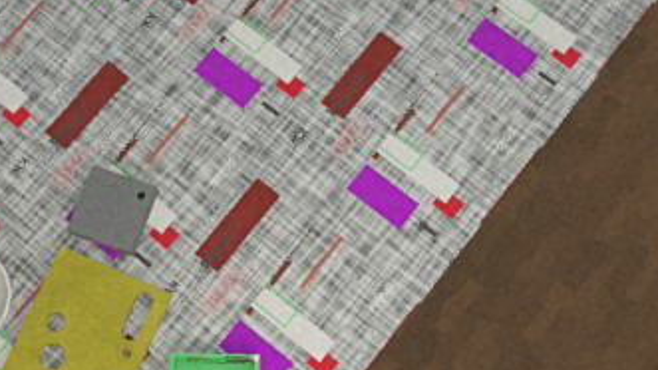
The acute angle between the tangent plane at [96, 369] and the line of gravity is 90°.
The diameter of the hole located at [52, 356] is 3.2 cm.
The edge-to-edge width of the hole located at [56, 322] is 2.4 cm.
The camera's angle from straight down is 14°.
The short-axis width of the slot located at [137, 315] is 2.2 cm.
